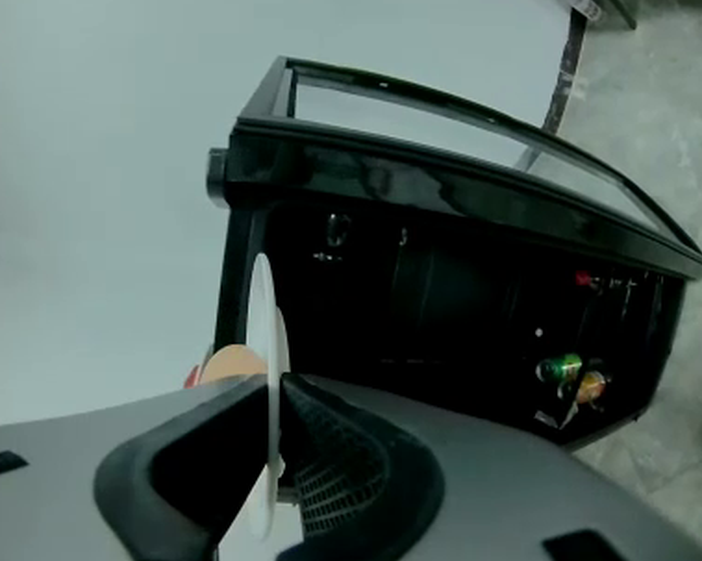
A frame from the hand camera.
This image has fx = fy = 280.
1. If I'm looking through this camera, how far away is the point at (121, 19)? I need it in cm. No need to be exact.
39 centimetres
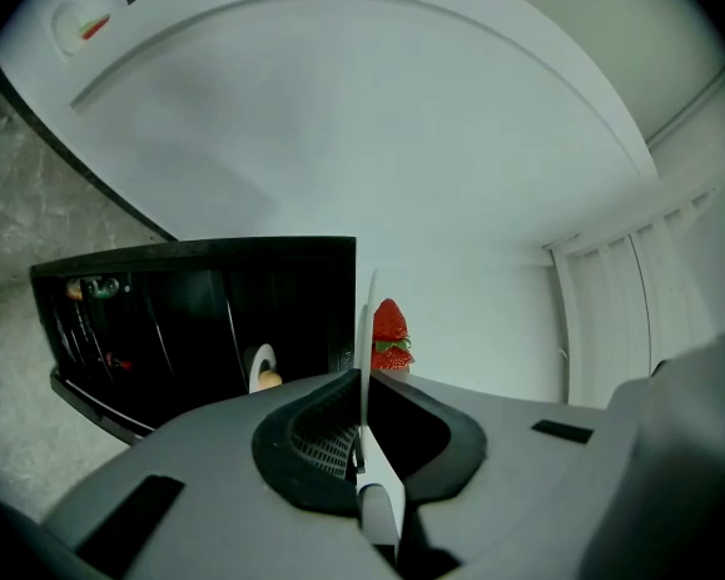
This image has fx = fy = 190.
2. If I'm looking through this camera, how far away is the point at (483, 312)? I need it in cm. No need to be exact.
103 centimetres
